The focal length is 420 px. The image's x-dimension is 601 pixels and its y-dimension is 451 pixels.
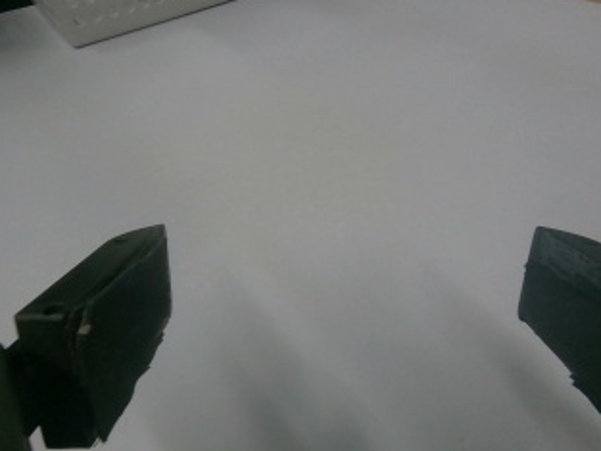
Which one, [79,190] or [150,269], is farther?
[79,190]

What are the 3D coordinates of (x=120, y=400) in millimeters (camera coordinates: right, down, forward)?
(-32, 31, 73)

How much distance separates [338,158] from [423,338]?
117mm

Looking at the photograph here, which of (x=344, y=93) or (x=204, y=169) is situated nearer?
(x=204, y=169)

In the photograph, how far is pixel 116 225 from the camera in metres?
0.218

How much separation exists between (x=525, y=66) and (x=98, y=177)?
0.970ft

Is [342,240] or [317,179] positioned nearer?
[342,240]

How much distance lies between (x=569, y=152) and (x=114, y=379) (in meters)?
0.248

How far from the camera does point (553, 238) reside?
8.2 centimetres

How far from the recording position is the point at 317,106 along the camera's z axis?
11.01 inches

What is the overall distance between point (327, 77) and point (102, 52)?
0.687 feet

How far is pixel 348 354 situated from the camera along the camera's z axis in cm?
16.0

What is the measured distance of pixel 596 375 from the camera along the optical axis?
7.4 centimetres

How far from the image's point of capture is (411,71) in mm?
301

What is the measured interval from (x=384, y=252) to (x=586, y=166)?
125 mm

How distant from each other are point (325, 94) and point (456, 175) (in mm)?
113

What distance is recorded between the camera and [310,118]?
271 millimetres

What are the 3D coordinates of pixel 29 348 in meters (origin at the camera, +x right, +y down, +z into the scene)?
(-0.041, 0.018, 0.062)

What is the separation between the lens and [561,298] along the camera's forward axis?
0.081 meters

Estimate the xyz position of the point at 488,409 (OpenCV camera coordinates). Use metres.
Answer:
(0.064, 0.063, 0.142)

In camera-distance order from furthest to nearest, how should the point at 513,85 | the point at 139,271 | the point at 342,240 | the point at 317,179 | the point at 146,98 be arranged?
the point at 146,98
the point at 513,85
the point at 317,179
the point at 342,240
the point at 139,271

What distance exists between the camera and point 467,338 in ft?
0.525

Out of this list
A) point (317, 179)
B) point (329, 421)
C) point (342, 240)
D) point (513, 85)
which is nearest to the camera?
point (329, 421)
